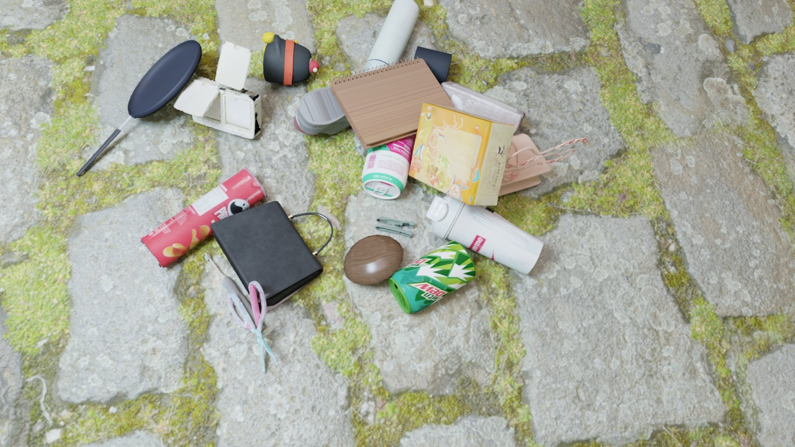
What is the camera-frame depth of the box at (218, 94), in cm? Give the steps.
Edge pixels: (227, 41), (227, 132)
Real span across the view ≈ 17.5 cm
Span in the image = 132 - 41 = 91 px
Focal length ≈ 570 px
Depth = focal length * real span / span in the image = 570 * 17.5 / 91 = 109.6 cm
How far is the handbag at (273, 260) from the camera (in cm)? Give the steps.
Edge pixels: (243, 211), (293, 293)
Real span across the view ≈ 17.9 cm
Span in the image = sqrt((293 - 243)^2 + (293 - 211)^2) = 96 px
Depth = focal length * real span / span in the image = 570 * 17.9 / 96 = 106.3 cm
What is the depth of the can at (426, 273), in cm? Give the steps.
Edge pixels: (394, 298), (470, 255)
Real span across the view ≈ 15.9 cm
Span in the image = sqrt((470 - 394)^2 + (298 - 255)^2) = 87 px
Depth = focal length * real span / span in the image = 570 * 15.9 / 87 = 104.2 cm
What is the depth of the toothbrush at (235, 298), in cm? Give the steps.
Edge pixels: (209, 254), (245, 327)
Real span across the view ≈ 14.9 cm
Span in the image = sqrt((245 - 209)^2 + (327 - 254)^2) = 81 px
Depth = focal length * real span / span in the image = 570 * 14.9 / 81 = 104.9 cm
